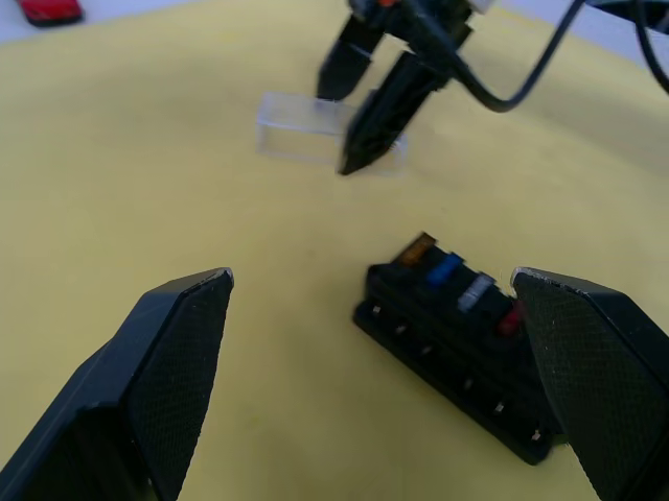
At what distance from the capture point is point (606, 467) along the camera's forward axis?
0.068 m

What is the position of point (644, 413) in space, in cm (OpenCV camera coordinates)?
(4.7, 2.5, 6.1)

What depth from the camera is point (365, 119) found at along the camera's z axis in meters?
0.222

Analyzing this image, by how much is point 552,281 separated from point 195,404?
0.077 metres

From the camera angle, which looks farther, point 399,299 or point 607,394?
point 399,299

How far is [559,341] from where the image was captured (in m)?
0.083

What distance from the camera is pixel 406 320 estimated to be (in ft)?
0.606

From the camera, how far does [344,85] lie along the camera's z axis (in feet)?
0.865

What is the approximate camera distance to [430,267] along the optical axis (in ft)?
0.621

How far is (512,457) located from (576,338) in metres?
0.115

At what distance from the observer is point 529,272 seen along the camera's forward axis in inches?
3.86

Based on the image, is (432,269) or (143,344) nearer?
(143,344)

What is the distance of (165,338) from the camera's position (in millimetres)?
66

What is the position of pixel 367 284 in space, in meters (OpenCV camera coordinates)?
(0.016, 0.017, 0.197)

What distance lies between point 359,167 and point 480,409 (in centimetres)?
14.5

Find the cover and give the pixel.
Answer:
[303, 126]

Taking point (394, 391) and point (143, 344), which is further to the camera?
point (394, 391)

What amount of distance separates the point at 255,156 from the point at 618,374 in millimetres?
229

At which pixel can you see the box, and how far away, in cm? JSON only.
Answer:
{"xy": [460, 313], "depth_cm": 17.2}
